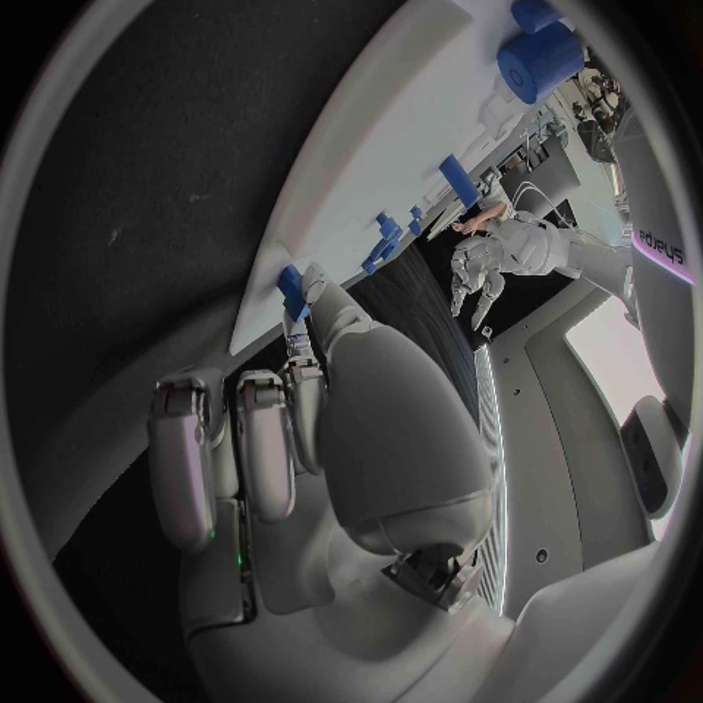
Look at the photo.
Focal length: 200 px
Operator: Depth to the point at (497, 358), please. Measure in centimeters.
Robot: 252.5
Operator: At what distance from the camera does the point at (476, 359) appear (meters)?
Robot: 2.875
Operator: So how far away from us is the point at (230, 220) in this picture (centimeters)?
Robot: 7.1
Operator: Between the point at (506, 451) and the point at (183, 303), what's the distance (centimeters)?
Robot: 221.3
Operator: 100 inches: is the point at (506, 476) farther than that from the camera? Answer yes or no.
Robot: no
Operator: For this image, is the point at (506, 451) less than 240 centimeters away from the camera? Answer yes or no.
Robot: yes
